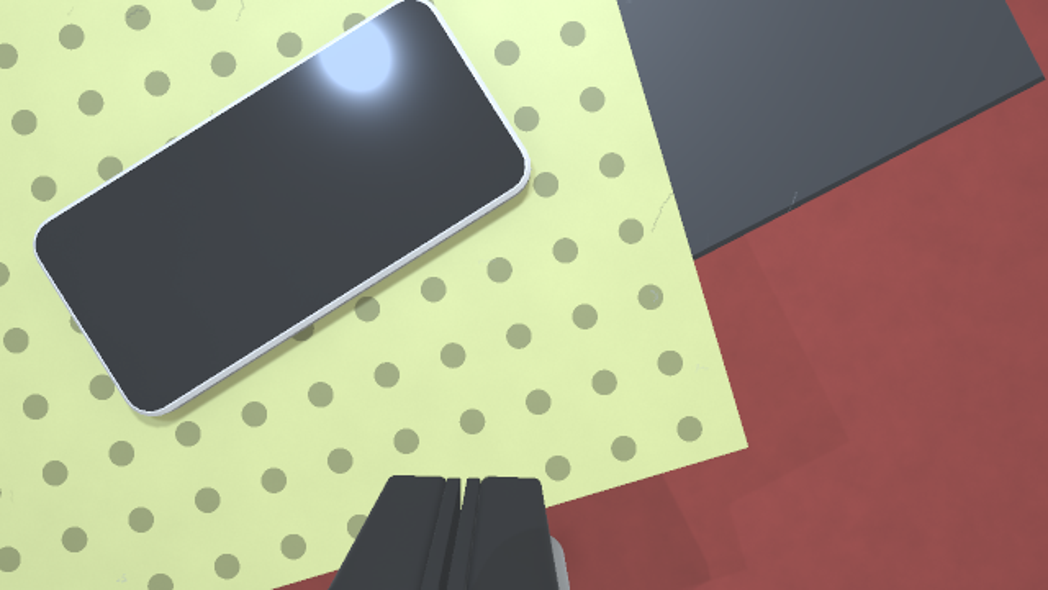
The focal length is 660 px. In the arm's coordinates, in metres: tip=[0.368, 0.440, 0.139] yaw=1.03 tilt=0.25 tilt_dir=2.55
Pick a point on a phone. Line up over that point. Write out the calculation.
Phone: at (282, 207)
Spot straight below the gripper: (493, 407)
Offset right in the image ≈ -0.073 m
Offset up in the image ≈ 0.068 m
Image right, in the arm's axes = (cos(yaw), sin(yaw)) = (cos(1.03), sin(1.03)) = (0.515, 0.857)
Image up, in the arm's axes = (-sin(yaw), cos(yaw)) = (-0.857, 0.515)
Move = offset right · image right + offset up · image up = -0.073 · (0.515, 0.857) + 0.068 · (-0.857, 0.515) = (-0.096, -0.028) m
New position = tip + move = (0.368, 0.440) + (-0.096, -0.028) = (0.272, 0.412) m
Distance to move = √((-0.096)² + (-0.028)²) = 0.100 m
Already lined up (within 0.02 m)? 0.100 ≥ 0.02, so no
